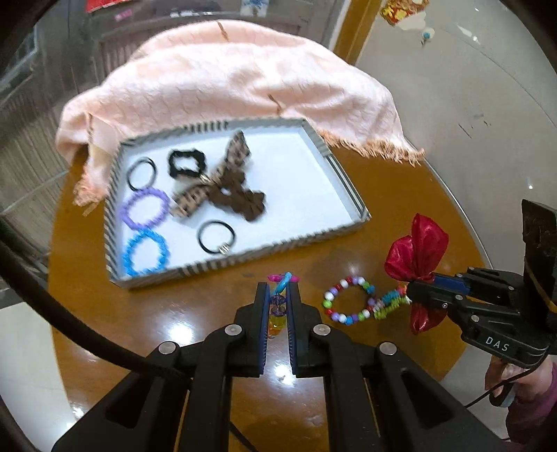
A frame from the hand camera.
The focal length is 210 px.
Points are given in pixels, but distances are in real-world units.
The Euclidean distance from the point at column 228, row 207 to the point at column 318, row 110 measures 28.3 centimeters.
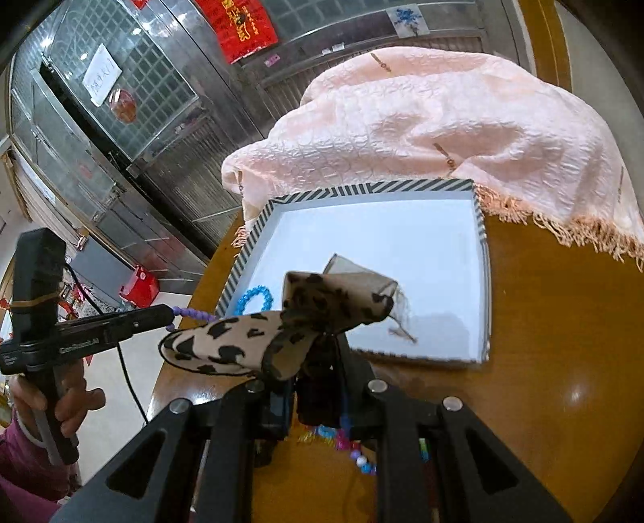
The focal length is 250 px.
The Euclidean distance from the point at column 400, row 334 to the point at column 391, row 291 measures 16.9 centimeters.
